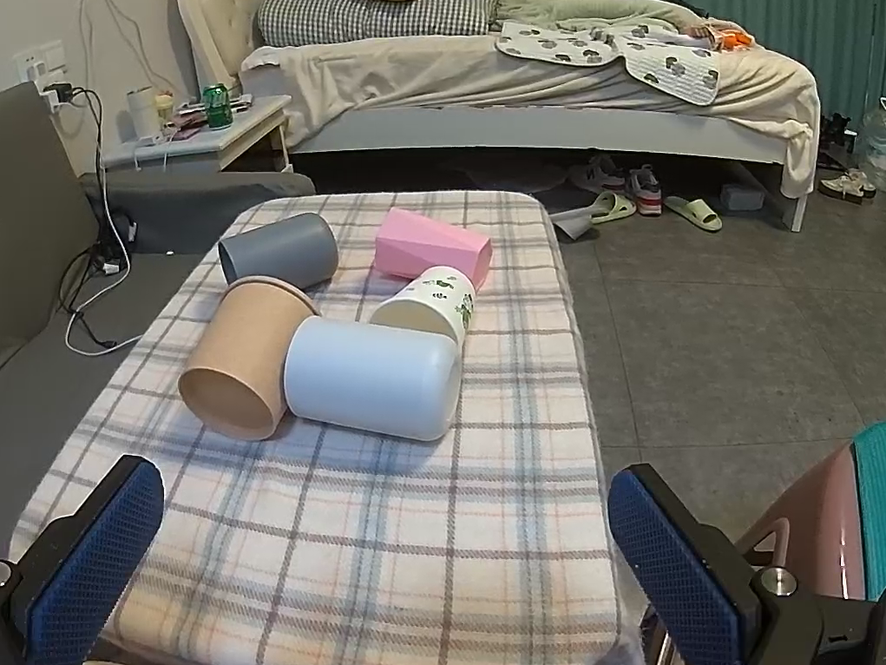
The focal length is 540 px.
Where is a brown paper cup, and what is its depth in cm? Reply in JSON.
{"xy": [232, 381], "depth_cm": 32.5}
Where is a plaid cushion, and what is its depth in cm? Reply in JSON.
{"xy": [294, 16], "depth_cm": 168.4}
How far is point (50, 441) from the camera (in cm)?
64.7
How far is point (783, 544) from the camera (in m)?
0.339
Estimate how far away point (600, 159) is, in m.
1.793
